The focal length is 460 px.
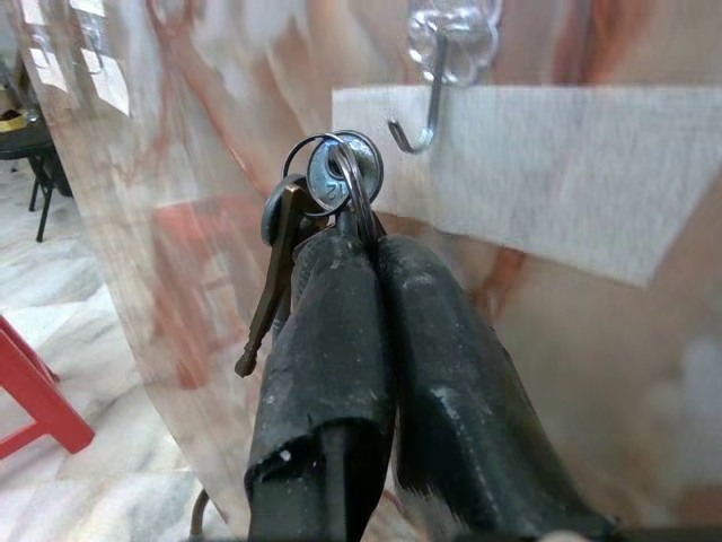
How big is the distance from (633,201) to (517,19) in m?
0.040

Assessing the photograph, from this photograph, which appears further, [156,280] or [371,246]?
[156,280]

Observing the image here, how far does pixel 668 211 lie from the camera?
0.251 feet

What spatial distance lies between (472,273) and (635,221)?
40mm

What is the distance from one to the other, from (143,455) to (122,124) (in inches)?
40.02

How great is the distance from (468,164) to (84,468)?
1.297m

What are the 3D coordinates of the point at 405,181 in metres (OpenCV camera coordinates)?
(0.012, -0.022, 0.119)

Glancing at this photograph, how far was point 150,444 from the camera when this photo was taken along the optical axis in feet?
3.668

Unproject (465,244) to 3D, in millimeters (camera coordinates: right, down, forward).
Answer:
(26, -5, 112)

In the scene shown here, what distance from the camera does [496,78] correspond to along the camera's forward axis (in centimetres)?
9.1

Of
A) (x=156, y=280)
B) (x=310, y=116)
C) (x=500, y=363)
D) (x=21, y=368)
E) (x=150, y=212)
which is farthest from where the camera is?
(x=21, y=368)

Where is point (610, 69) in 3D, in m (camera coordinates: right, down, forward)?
(0.043, -0.033, 0.076)

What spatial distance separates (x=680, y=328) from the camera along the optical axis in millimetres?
82

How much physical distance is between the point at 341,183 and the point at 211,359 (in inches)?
10.68

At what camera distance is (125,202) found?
407 millimetres

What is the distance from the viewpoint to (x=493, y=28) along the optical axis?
0.289ft

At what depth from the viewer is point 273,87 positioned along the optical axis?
0.155 meters

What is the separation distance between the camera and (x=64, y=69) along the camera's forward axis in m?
0.408

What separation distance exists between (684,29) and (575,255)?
42mm

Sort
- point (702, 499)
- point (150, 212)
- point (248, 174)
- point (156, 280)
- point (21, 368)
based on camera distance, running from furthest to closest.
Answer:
point (21, 368)
point (156, 280)
point (150, 212)
point (248, 174)
point (702, 499)

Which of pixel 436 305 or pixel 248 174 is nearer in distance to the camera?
pixel 436 305

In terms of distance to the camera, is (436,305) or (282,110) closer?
(436,305)

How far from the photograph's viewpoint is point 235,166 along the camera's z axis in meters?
0.198
